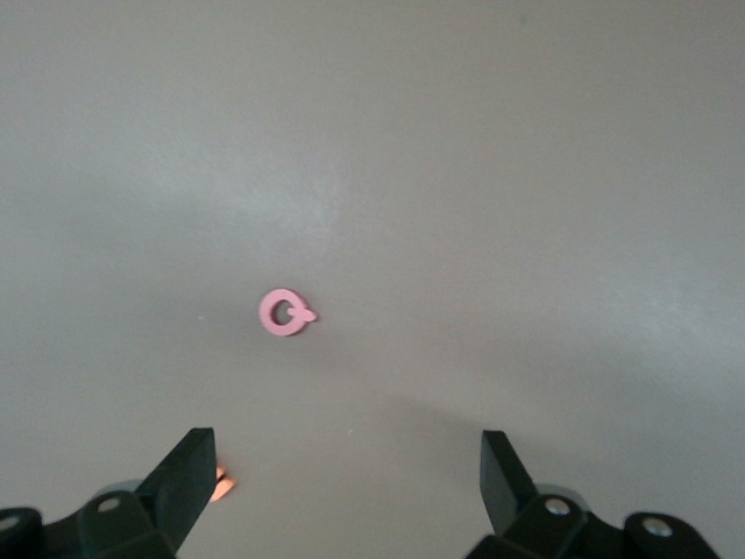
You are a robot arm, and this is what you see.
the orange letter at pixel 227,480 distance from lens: 32.7 centimetres
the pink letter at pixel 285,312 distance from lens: 32.5 centimetres
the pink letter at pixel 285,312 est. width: 3.4 centimetres
